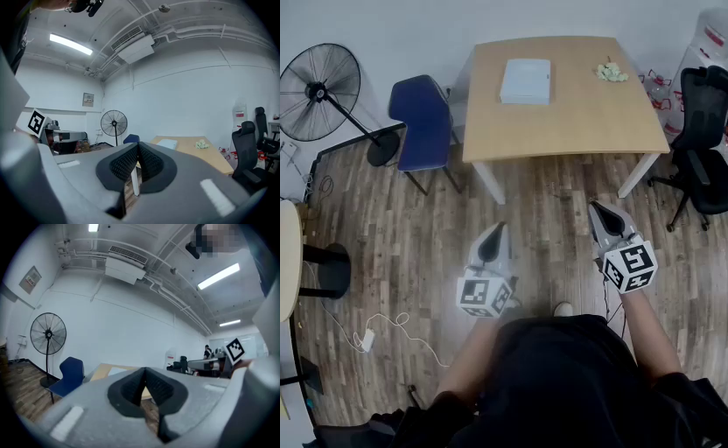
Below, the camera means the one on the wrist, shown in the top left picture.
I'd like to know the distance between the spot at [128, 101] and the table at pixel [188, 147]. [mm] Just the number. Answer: 2120
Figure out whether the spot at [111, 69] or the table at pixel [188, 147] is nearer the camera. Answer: table at pixel [188, 147]
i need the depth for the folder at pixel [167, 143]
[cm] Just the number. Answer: 105.5
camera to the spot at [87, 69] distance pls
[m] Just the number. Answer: 2.149
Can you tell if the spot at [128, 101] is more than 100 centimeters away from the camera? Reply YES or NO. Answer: YES
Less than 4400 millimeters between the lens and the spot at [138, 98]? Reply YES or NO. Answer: YES
